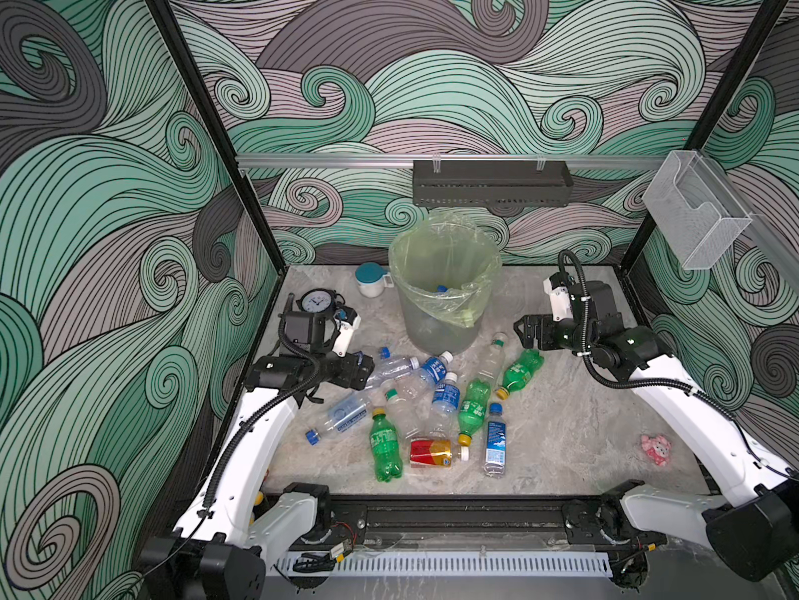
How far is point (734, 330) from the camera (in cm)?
83.0
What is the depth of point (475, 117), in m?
0.894
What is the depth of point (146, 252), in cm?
70.7
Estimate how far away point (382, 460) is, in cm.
78.6
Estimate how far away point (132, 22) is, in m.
0.676
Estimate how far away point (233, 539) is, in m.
0.392
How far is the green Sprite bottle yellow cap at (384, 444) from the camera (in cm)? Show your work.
Edges: (379, 408), (390, 480)
Actual size ≈ 16.2 cm
Apparent size = √((390 - 379)² + (480 - 408)²) = 73 px
Focal length ≈ 360 px
Distance from the camera = focal length · actual size / apparent size = 360 · 16.2 / 73 = 79.9 cm
